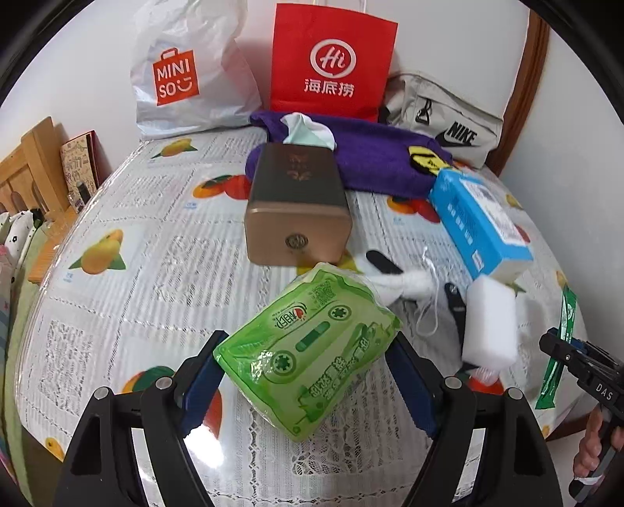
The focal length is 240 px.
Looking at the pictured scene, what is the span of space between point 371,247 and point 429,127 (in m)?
0.389

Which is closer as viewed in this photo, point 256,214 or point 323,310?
point 323,310

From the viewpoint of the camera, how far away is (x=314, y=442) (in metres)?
0.128

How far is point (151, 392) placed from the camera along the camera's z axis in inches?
2.43

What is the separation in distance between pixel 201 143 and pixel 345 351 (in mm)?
411

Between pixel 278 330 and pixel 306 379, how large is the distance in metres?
0.023

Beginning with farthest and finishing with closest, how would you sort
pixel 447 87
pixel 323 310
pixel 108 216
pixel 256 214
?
1. pixel 447 87
2. pixel 108 216
3. pixel 256 214
4. pixel 323 310

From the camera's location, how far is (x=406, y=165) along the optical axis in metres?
0.363

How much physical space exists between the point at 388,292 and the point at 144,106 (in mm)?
499

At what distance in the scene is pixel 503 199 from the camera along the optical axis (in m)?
0.405

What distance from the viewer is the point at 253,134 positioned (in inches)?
14.91

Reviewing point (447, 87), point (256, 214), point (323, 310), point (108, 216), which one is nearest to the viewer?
point (323, 310)

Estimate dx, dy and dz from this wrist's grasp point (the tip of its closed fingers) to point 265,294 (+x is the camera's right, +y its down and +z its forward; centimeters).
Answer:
(-3.5, -1.6, 6.1)

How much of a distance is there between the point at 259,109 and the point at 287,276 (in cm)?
39.7

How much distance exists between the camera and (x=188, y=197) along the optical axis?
25.6 centimetres

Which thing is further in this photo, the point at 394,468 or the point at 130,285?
the point at 130,285

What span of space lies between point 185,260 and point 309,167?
0.468 feet

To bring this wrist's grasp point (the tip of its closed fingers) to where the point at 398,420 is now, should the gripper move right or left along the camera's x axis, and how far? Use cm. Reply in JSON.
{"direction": "right", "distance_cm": 6.6}

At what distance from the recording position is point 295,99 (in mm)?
387

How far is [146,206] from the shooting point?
239 mm

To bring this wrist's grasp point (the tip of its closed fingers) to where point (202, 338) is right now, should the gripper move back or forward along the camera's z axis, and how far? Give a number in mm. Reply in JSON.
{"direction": "forward", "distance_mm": 32}

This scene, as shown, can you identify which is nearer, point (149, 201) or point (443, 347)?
point (443, 347)

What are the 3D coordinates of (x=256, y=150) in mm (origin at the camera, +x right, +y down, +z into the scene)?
(-63, -148, 263)

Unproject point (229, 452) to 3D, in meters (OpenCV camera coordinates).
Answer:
(-0.051, 0.118, 0.116)

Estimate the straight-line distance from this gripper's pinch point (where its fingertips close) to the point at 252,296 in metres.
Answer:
0.075

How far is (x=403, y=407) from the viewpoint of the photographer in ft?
0.485

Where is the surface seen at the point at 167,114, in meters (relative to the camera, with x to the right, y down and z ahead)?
(-0.255, -0.285, 0.309)
